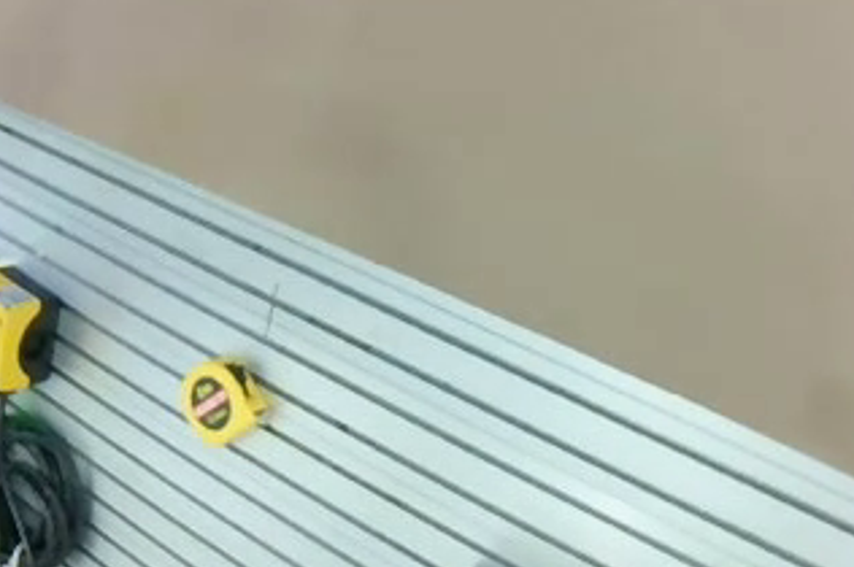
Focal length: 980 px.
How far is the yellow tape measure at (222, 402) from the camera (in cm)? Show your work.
True size ≈ 5.6 cm
Edges: (201, 368), (242, 434)
Apparent size = √((242 - 201)² + (434 - 368)²) = 78 px
Depth = focal length × true size / apparent size = 980 × 5.6 / 78 = 70.4 cm
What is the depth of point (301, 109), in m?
0.45
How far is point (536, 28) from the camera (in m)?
0.38
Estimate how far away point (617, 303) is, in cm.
38.8
